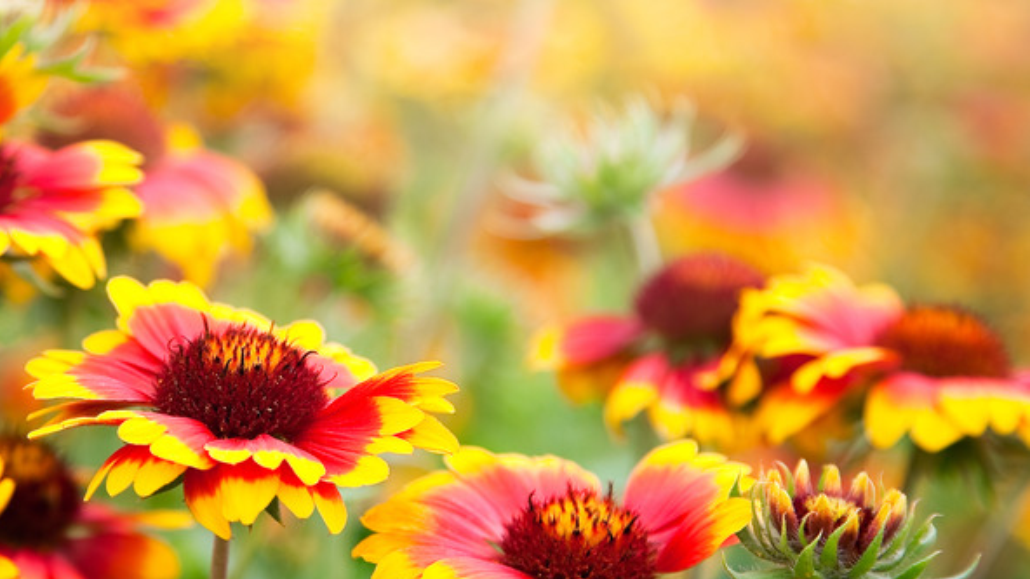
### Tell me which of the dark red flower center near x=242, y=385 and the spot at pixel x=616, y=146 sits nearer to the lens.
The dark red flower center near x=242, y=385.

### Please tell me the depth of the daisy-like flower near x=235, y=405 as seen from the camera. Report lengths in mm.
~296 millimeters.

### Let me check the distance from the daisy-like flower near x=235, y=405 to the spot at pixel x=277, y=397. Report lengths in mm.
~7 millimeters.

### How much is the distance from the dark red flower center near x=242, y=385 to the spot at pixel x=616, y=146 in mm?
~150 millimeters.

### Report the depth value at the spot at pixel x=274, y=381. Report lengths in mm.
~301 millimeters.

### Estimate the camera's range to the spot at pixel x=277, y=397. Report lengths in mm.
~300 millimeters.

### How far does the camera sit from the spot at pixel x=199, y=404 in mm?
~298 millimeters.

